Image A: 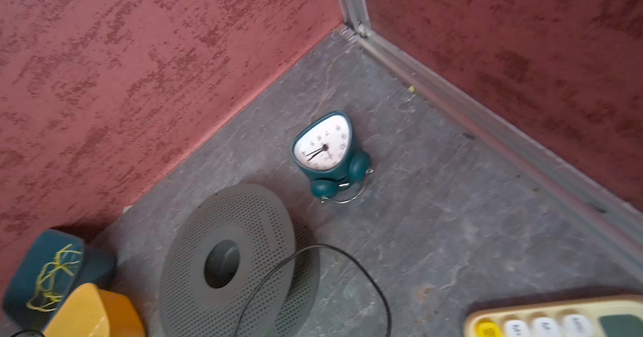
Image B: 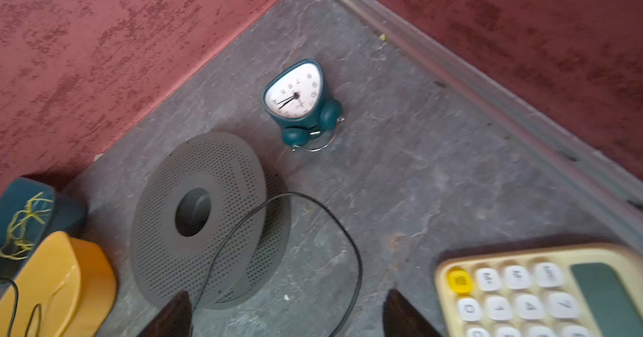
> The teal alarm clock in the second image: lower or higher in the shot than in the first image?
Higher
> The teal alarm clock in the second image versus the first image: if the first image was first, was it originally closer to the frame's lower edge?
Yes
